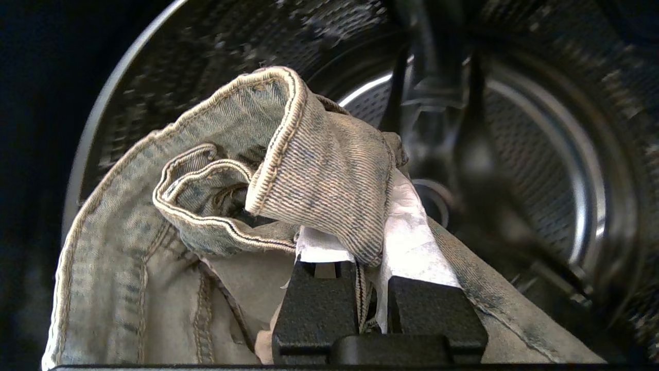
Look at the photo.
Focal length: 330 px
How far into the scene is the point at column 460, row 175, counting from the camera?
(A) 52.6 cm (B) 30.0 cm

(A)

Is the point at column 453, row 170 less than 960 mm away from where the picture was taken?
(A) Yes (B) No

(A)

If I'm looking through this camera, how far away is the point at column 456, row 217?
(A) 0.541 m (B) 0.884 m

(A)

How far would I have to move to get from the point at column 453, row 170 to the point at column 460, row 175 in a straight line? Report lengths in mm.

14 mm

